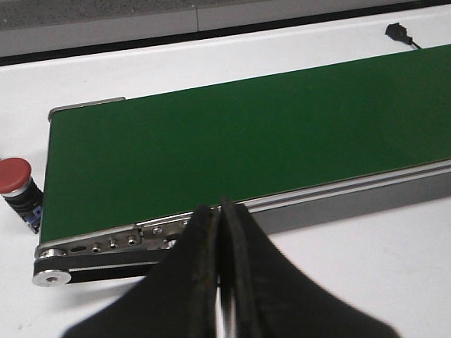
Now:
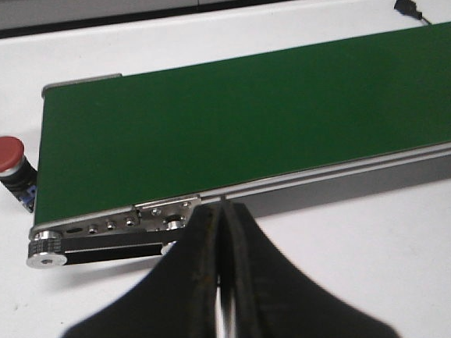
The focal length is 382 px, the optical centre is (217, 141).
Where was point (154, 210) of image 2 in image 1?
[155, 228]
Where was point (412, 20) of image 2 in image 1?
[403, 45]
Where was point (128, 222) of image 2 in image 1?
[130, 240]
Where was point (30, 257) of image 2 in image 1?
[35, 275]
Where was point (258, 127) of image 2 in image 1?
[256, 148]
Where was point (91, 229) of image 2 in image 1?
[95, 247]
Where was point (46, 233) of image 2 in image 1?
[51, 251]
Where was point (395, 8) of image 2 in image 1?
[386, 33]
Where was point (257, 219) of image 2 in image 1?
hidden
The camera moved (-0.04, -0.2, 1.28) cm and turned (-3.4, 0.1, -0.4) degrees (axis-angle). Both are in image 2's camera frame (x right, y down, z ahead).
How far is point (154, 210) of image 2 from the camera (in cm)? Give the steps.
In image 1: (155, 228)
Lens distortion: small
Without the rotation = (155, 228) rotated by (3.4, -0.1, 0.4) degrees = (155, 204)
Shift in y = 204 − 210 = -6 px, too small to triangulate
Estimated depth ≈ 30.2 cm
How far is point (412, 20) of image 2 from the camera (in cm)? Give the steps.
In image 1: (403, 45)
Lens distortion: small
Without the rotation = (403, 45) rotated by (3.4, -0.1, 0.4) degrees = (406, 22)
Shift in x = 406 − 412 = -6 px, too small to triangulate
Estimated depth ≈ 52.9 cm
